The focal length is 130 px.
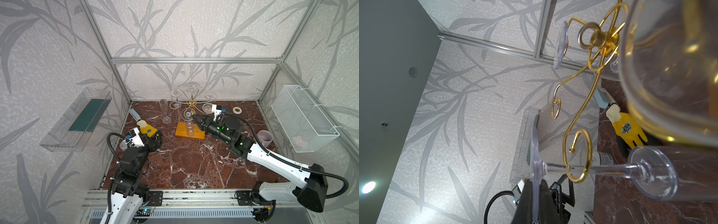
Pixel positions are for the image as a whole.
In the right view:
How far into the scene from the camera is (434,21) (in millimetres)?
634

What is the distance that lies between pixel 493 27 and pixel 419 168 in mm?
723

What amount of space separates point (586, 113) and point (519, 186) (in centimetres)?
55.7

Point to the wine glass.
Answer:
(611, 168)

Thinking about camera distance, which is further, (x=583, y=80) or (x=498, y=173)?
(x=583, y=80)

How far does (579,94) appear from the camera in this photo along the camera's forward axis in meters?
0.748

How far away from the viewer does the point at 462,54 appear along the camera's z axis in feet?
2.336

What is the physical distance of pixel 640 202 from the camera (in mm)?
377

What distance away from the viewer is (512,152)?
2.149 feet

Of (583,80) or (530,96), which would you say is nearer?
(530,96)

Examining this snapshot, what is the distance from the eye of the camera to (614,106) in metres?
0.513

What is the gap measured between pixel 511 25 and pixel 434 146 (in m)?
0.660

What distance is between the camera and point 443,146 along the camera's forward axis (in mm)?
621

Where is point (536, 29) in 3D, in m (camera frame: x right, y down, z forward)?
(0.010, -0.361, 0.579)

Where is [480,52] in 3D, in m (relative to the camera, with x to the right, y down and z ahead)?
(-0.311, -0.322, 0.726)

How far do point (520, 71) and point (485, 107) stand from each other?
0.912 ft

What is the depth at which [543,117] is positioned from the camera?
27.71 inches
